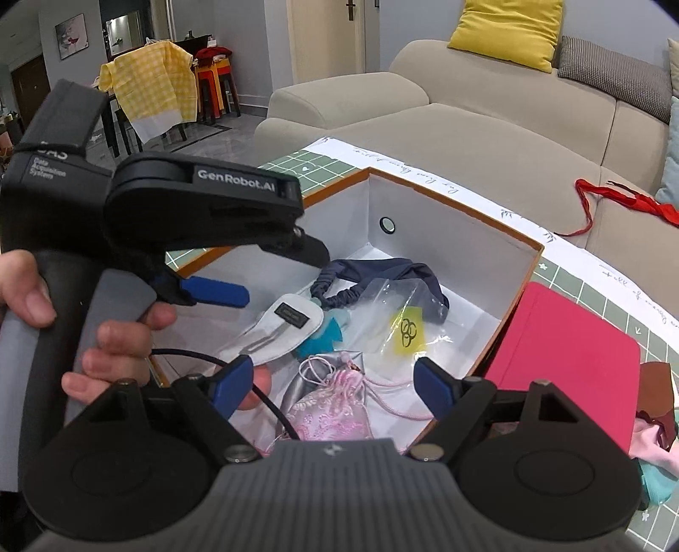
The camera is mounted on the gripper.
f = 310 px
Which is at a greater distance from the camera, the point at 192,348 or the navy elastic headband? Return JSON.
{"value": "navy elastic headband"}

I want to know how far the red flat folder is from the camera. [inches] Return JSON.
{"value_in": 6.3}

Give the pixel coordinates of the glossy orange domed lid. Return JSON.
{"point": null}

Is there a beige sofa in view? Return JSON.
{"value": true}

